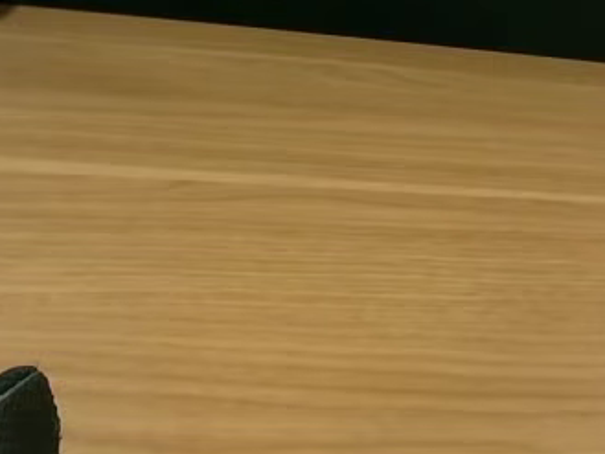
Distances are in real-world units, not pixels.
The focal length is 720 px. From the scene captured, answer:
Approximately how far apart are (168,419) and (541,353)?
163 mm

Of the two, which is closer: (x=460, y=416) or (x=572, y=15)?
(x=460, y=416)

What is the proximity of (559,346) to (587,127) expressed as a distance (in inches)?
9.43

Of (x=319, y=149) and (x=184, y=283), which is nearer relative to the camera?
(x=184, y=283)

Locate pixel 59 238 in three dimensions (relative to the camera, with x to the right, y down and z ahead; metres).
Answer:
(-0.116, 0.004, 0.365)

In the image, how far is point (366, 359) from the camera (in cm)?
31.5

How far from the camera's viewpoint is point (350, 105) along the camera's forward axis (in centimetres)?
50.2

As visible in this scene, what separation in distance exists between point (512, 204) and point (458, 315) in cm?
10.8

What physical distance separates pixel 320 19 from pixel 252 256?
39.3 cm

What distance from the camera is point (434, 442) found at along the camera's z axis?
0.927 feet

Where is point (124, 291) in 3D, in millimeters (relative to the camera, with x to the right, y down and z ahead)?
(-79, 28, 339)

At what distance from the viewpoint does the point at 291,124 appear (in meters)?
0.475

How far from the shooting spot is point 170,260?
1.176 feet

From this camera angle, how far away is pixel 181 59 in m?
0.533

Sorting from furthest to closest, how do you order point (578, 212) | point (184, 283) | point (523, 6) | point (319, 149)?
point (523, 6) > point (319, 149) > point (578, 212) > point (184, 283)

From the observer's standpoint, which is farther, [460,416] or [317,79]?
[317,79]

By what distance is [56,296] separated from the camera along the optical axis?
33.3 centimetres

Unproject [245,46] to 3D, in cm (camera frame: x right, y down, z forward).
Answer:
(-4.5, -14.3, 56.4)

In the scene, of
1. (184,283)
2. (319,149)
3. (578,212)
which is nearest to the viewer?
(184,283)

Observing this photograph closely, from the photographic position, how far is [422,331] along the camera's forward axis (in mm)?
330

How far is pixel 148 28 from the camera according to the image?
574mm

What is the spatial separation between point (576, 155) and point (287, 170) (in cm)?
20.2

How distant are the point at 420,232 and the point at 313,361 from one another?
4.40 inches
